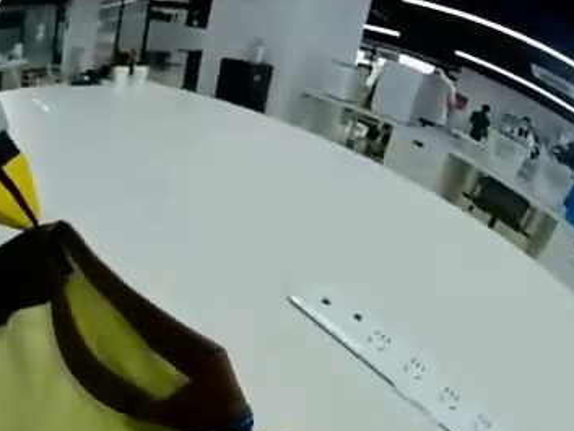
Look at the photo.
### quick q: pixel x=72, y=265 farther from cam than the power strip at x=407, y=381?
No.

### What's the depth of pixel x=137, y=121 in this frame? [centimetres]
About 76.7 centimetres.

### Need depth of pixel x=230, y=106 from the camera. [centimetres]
About 112.8 centimetres.

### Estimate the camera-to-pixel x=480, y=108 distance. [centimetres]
About 590.5 centimetres.

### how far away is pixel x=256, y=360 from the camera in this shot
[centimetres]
About 23.6 centimetres.

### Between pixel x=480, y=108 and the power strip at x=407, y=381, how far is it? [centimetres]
About 721.4 centimetres.

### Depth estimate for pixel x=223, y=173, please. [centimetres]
About 55.2 centimetres.

